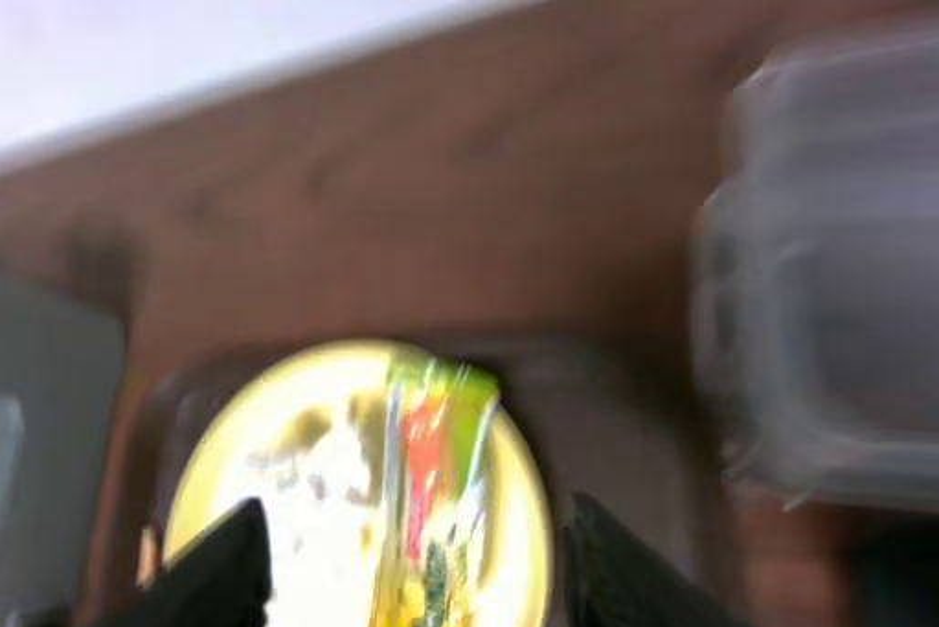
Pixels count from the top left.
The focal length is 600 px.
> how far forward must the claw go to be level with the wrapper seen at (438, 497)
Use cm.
13.6 cm or so.
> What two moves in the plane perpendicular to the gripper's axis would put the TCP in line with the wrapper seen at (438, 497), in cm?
It's 1.4 cm right and 10.5 cm down.
